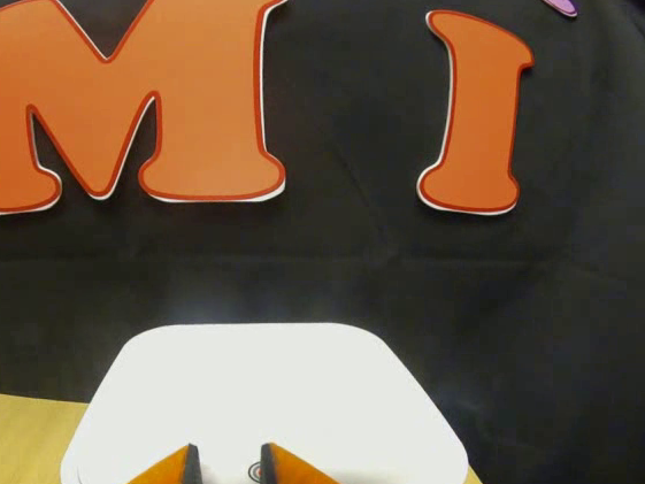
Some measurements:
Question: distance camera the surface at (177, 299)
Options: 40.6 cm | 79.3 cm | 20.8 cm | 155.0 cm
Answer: 40.6 cm

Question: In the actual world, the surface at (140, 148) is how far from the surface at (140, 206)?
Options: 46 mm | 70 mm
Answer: 70 mm

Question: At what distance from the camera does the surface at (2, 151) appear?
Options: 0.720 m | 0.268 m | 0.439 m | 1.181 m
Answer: 0.268 m

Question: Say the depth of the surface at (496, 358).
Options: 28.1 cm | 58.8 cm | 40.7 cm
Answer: 58.8 cm

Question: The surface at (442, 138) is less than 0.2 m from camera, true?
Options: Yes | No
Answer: No

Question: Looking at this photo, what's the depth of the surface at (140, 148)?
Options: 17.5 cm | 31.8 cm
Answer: 31.8 cm

